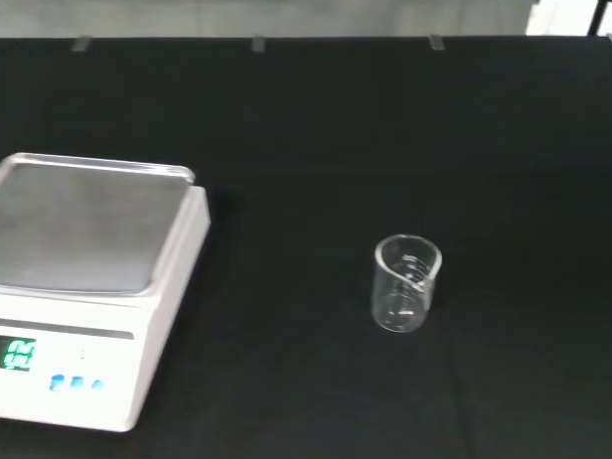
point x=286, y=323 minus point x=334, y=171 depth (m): -0.157
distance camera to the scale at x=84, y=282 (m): 0.492
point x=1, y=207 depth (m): 0.551
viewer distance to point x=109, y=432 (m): 0.473
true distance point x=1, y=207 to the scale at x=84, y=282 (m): 0.128
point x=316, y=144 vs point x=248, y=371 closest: point x=248, y=371
